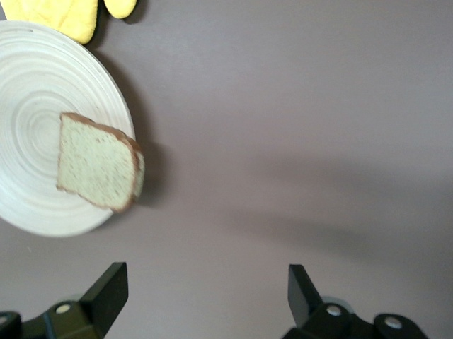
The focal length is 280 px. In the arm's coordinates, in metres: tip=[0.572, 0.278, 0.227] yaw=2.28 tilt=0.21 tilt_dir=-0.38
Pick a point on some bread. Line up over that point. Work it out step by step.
Bread: at (101, 162)
Where the gripper would land: (248, 179)
Gap right in the image: about -0.191 m
Gap up in the image: about 0.029 m
Image right, in the arm's axes = (cos(yaw), sin(yaw)) = (cos(2.28), sin(2.28)) = (-0.651, 0.759)
Image up, in the arm's axes = (-sin(yaw), cos(yaw)) = (-0.759, -0.651)
Move = gap right * image right + gap up * image up = -0.191 * (-0.651, 0.759) + 0.029 * (-0.759, -0.651) = (0.102, -0.164) m
Goal = tip + move = (0.572, 0.278) + (0.102, -0.164) = (0.674, 0.114) m
Distance to move = sqrt(0.102^2 + (-0.164)^2) = 0.193 m
Lined up before the move (within 0.02 m)? 0.193 >= 0.02, so no
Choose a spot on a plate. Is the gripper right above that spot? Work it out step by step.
Plate: at (51, 77)
Where the gripper would land: (248, 179)
Gap right in the image: about -0.276 m
Gap up in the image: about 0.144 m
Image right, in the arm's axes = (cos(yaw), sin(yaw)) = (cos(2.28), sin(2.28)) = (-0.651, 0.759)
Image up, in the arm's axes = (-sin(yaw), cos(yaw)) = (-0.759, -0.651)
Move = gap right * image right + gap up * image up = -0.276 * (-0.651, 0.759) + 0.144 * (-0.759, -0.651) = (0.070, -0.303) m
Goal = tip + move = (0.572, 0.278) + (0.070, -0.303) = (0.642, -0.025) m
Distance to move = sqrt(0.070^2 + (-0.303)^2) = 0.311 m
Lined up (within 0.02 m)? 0.311 >= 0.02, so no
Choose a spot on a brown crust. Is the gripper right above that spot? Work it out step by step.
Brown crust: at (131, 144)
Where the gripper would land: (248, 179)
Gap right in the image: about -0.142 m
Gap up in the image: about 0.054 m
Image right, in the arm's axes = (cos(yaw), sin(yaw)) = (cos(2.28), sin(2.28)) = (-0.651, 0.759)
Image up, in the arm's axes = (-sin(yaw), cos(yaw)) = (-0.759, -0.651)
Move = gap right * image right + gap up * image up = -0.142 * (-0.651, 0.759) + 0.054 * (-0.759, -0.651) = (0.051, -0.143) m
Goal = tip + move = (0.572, 0.278) + (0.051, -0.143) = (0.623, 0.135) m
Distance to move = sqrt(0.051^2 + (-0.143)^2) = 0.152 m
Lined up (within 0.02 m)? 0.152 >= 0.02, so no
